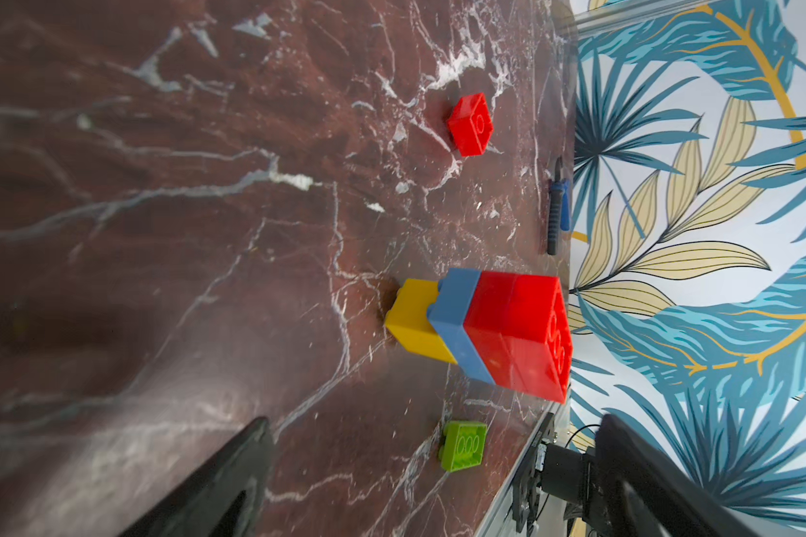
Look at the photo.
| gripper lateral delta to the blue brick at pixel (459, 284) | Right by 1.3cm. |
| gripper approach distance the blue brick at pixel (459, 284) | 8.0cm. |
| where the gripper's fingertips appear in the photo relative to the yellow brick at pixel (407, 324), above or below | Below. |
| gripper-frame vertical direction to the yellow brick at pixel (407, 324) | Down. |
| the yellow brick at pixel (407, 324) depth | 18.6cm. |
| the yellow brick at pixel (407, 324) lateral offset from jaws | Left by 1.5cm. |
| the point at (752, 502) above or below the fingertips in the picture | Below. |
